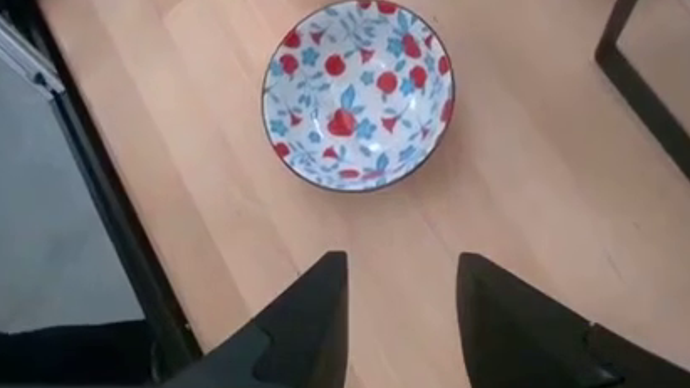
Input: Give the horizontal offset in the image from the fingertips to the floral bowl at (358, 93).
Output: left 0.8 cm
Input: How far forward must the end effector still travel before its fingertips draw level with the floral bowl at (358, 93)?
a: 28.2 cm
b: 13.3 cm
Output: a
